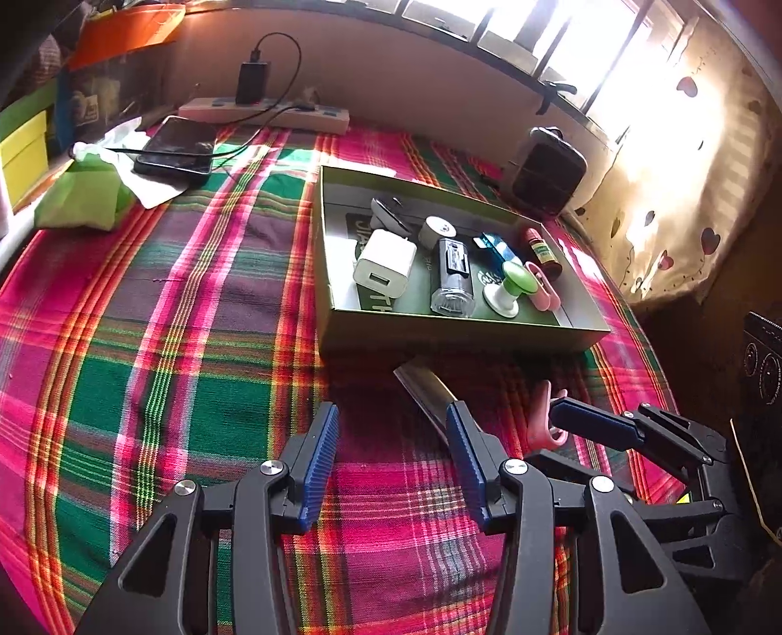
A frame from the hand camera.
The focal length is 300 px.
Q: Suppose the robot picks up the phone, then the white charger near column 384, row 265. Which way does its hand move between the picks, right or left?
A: right
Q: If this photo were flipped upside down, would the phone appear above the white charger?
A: no
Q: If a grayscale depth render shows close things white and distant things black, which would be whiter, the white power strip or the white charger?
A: the white charger
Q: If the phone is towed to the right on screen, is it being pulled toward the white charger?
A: yes
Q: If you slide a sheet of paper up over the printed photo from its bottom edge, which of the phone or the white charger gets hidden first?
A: the white charger
